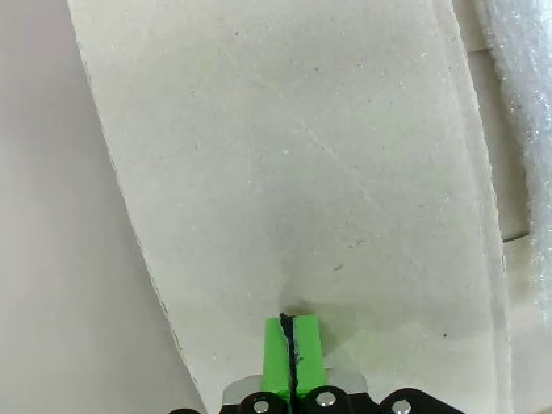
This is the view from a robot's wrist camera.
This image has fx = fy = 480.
1. quick check: the spot at pixel [145, 164] or the spot at pixel [37, 264] closer to cam?
the spot at pixel [145, 164]
2. quick check: the spot at pixel [418, 61] or the spot at pixel [339, 309] closer to cam?
the spot at pixel [418, 61]
3. quick check: the spot at pixel [522, 367] or the spot at pixel [296, 93] closer to cam?
the spot at pixel [296, 93]
4. please estimate depth for the spot at pixel [326, 396]
[m]
0.110 metres
